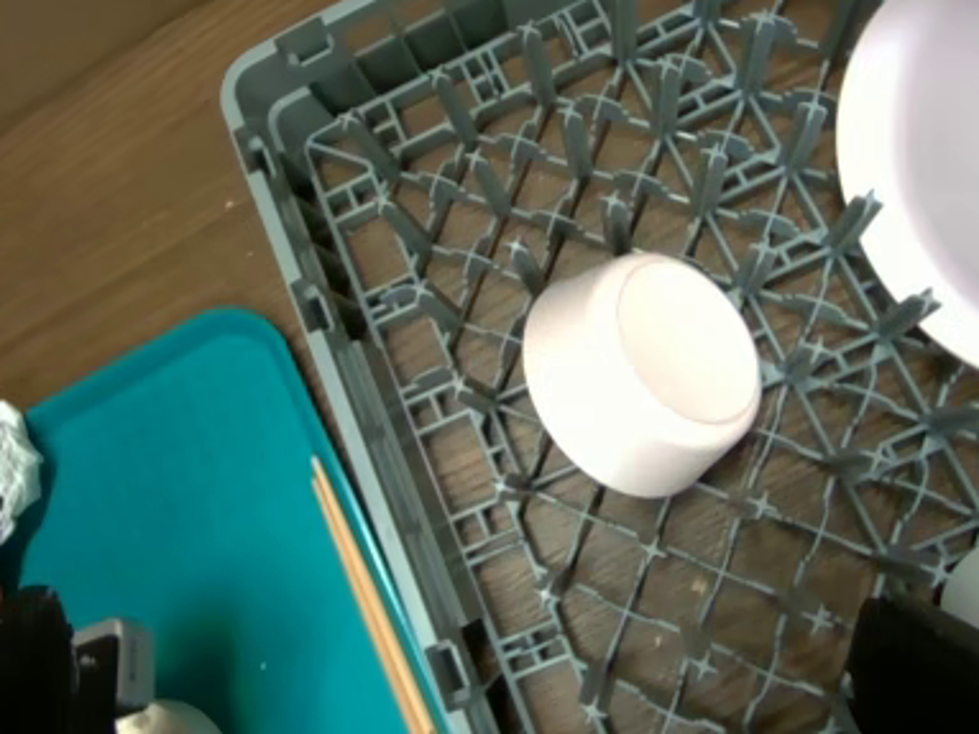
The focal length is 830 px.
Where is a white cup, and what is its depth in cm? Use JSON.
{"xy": [637, 346], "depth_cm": 36.2}
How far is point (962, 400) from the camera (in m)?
0.425
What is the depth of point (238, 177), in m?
0.566
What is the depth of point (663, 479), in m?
0.379
